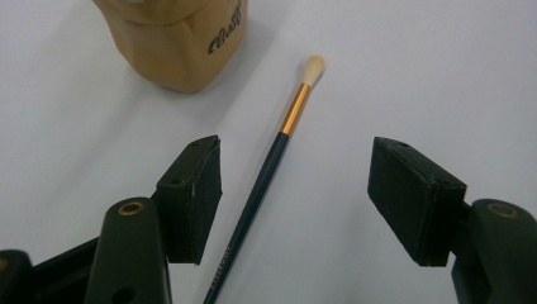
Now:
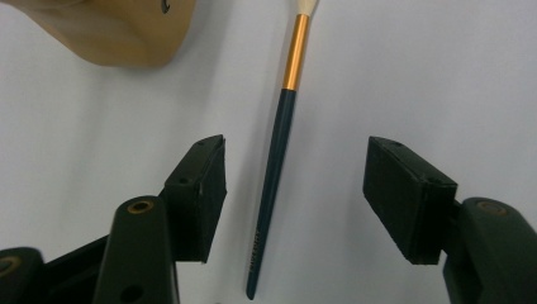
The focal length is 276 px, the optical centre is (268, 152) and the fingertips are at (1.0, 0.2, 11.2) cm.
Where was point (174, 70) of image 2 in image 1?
[198, 100]
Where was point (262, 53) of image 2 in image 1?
[270, 104]
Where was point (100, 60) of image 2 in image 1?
[148, 74]
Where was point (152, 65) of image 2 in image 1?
[185, 89]
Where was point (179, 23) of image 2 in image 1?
[216, 64]
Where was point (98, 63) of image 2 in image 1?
[144, 77]
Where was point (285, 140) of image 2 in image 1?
[274, 169]
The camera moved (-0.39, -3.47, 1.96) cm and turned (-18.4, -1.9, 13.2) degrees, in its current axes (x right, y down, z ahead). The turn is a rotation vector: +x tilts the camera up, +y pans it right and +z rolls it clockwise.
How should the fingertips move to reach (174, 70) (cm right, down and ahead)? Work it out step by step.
In image 1: (198, 100)
Lens distortion: small
Without the rotation = (198, 100) rotated by (18.4, 1.9, -13.2) degrees = (179, 20)
Shift in y = 20 - 70 = -50 px
Pixels from centre = 20 - 152 = -132 px
Depth = (focal length * move down - pixels from centre * move ahead) / shift = (276 * (-3.47) - (-132) * 1.96) / (-50) = (-957.72 - (-258.72)) / (-50) = -699 / (-50) = 14.0 cm
Right of the camera = (x - centre x) * depth / focal length = (174 - 268) * 14.0 / 276 = -4.8 cm
Down from the camera = (y - centre y) * depth / focal length = (70 - 152) * 14.0 / 276 = -4.2 cm
From the fingertips = (right, down, depth) - fingertips = (-4.8, -4.2, 14.0) - (1.0, 0.2, 11.2) = (-5.8, -4.4, 2.8) cm
If I closed now, would that point be between the fingertips? no
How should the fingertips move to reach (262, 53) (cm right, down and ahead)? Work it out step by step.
In image 1: (270, 104)
Lens distortion: small
Without the rotation = (270, 104) rotated by (18.4, 1.9, -13.2) degrees = (257, 4)
Shift in y = 4 - 53 = -49 px
Pixels from centre = 4 - 152 = -148 px
Depth = (focal length * move down - pixels from centre * move ahead) / shift = (276 * (-3.47) - (-148) * 1.96) / (-49) = (-957.72 - (-290.08)) / (-49) = -667.64 / (-49) = 13.6 cm
Right of the camera = (x - centre x) * depth / focal length = (262 - 268) * 13.6 / 276 = -0.3 cm
Down from the camera = (y - centre y) * depth / focal length = (53 - 152) * 13.6 / 276 = -4.9 cm
From the fingertips = (right, down, depth) - fingertips = (-0.3, -4.9, 13.6) - (1.0, 0.2, 11.2) = (-1.3, -5.1, 2.4) cm
If I closed now, would that point be between the fingertips? no
